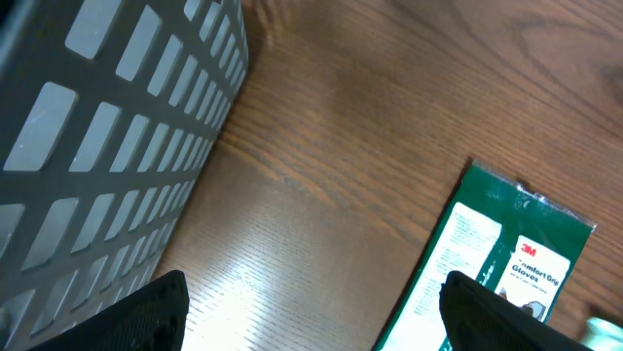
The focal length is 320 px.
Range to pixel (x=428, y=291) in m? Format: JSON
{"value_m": 0.314}

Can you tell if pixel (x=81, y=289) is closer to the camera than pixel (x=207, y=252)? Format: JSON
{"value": true}

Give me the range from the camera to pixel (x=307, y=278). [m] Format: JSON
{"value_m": 0.321}

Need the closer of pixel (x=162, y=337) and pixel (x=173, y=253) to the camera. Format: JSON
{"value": "pixel (x=162, y=337)"}

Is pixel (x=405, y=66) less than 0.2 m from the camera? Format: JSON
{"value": false}

